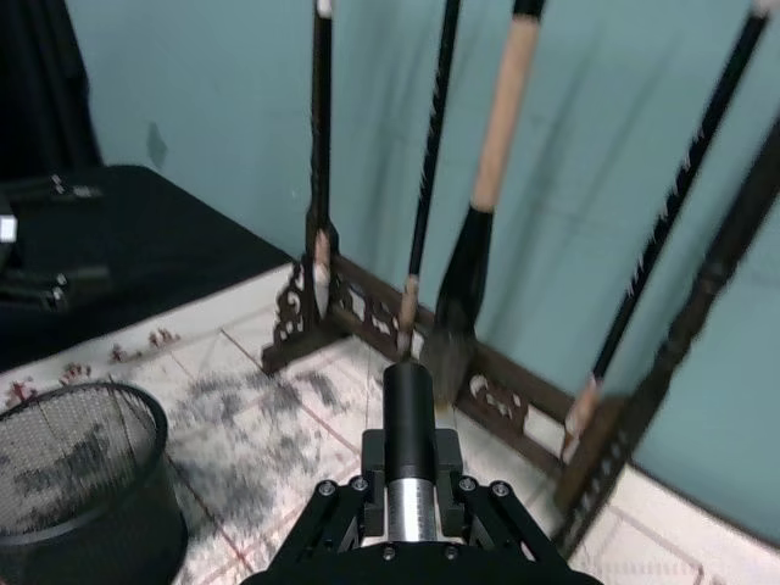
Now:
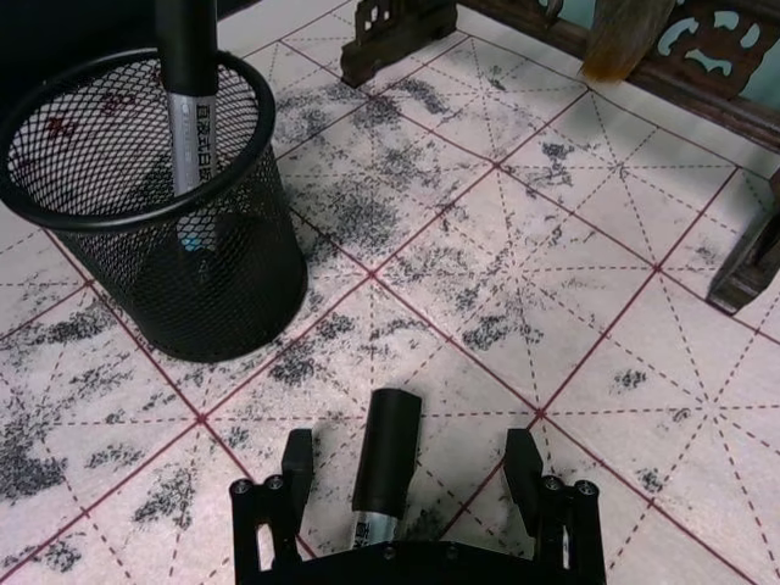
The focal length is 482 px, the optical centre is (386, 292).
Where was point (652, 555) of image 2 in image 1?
out of view
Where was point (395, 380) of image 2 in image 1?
out of view
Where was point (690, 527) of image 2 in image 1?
out of view
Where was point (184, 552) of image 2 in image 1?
out of view
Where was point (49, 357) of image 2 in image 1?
out of view
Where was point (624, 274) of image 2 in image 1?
hidden
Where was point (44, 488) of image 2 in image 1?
out of view
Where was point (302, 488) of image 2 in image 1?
on the gripper
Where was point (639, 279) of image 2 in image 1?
hidden
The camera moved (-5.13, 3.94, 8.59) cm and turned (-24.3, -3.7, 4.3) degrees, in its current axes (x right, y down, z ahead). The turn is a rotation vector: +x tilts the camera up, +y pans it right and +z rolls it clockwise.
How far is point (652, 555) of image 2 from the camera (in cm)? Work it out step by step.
Match in image 1: out of view, so can't triangulate
Depth by eye ≈ 17.0 cm
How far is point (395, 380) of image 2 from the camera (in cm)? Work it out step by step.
Match in image 1: out of view, so can't triangulate
Depth by eye ≈ 20.7 cm
